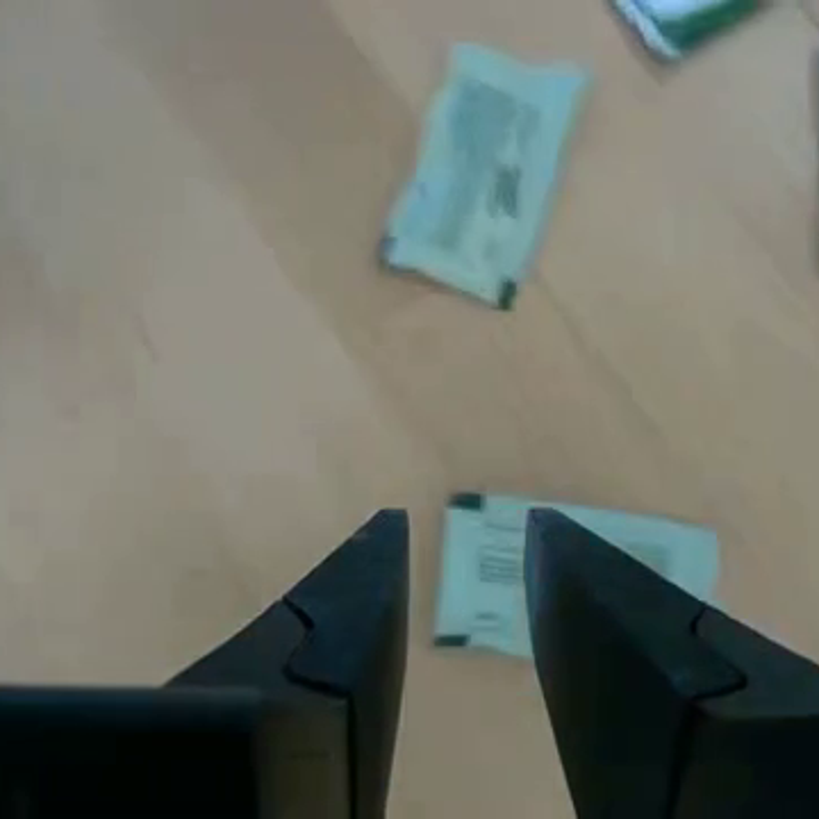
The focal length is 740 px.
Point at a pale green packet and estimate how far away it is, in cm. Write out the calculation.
Pixel: (469, 214)
Opposite edges: (421, 144), (553, 192)
Size in the image = √((553 - 421)² + (192 - 144)²) = 140 px
True size ≈ 2.7 cm
Depth = focal length × true size / size in the image = 740 × 2.7 / 140 = 14.3 cm
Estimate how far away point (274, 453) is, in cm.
12.5
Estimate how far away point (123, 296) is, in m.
0.131
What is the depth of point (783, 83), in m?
0.148
